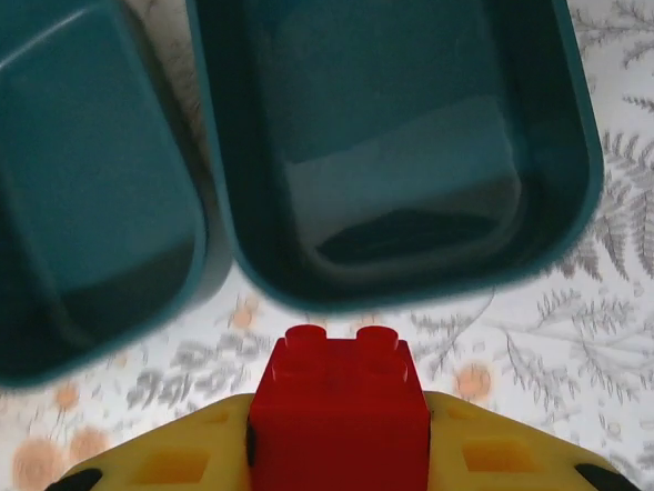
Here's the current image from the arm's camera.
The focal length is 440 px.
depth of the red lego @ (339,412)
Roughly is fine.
7 cm.
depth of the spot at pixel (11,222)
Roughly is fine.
29 cm.
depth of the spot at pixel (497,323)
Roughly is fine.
24 cm.
